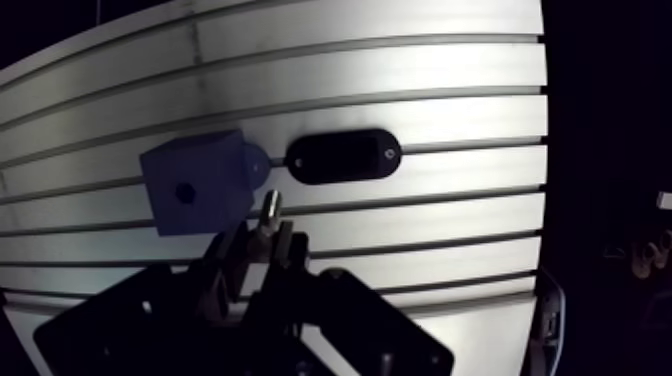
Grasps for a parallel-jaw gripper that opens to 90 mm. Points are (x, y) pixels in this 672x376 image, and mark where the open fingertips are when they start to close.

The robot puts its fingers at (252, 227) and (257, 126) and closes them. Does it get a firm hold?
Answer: No

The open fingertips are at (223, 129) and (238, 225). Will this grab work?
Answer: Yes

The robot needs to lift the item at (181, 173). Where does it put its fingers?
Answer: [[171, 136], [222, 227]]

